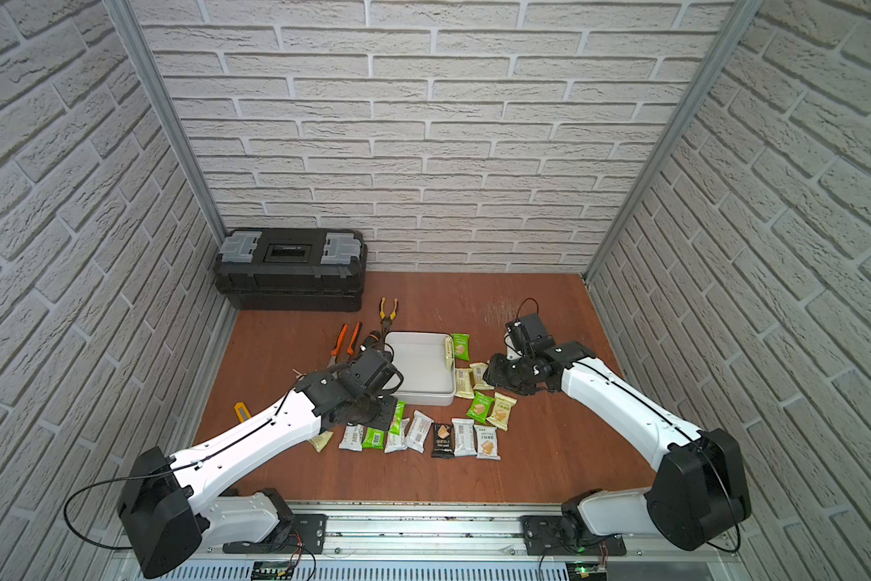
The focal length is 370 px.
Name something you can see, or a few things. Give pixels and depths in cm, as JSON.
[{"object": "black cookie packet", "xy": [443, 435], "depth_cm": 87.3}, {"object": "black toolbox", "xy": [301, 270], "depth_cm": 100.3}, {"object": "yellow handled small pliers", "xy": [385, 324], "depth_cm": 109.4}]
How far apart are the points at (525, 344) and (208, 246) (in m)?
0.92
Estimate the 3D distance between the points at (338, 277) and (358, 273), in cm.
6.0
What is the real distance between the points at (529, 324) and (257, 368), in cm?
72.5
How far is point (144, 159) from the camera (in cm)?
80.1
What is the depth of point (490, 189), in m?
1.03
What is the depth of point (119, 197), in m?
0.72
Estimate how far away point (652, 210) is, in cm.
98.2
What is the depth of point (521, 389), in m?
0.74
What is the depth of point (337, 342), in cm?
104.0
